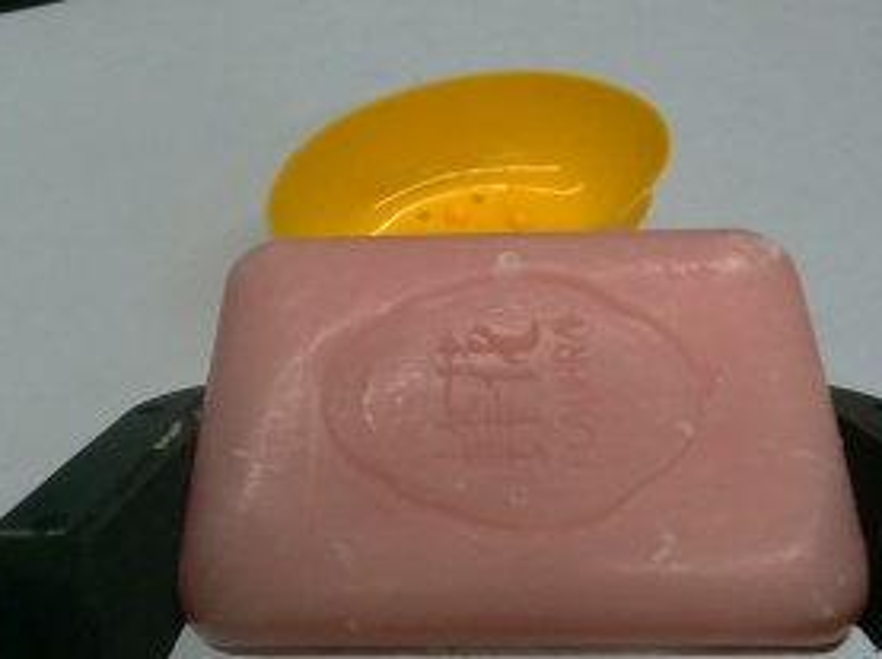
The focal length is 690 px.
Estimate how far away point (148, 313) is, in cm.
23.9
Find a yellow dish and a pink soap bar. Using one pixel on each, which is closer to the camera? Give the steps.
Yellow dish: at (498, 151), depth ≈ 24.2 cm
Pink soap bar: at (520, 469), depth ≈ 7.2 cm
Depths: 7.2 < 24.2
Closer to the camera: pink soap bar
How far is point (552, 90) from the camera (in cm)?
23.1
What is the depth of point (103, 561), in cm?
6.4
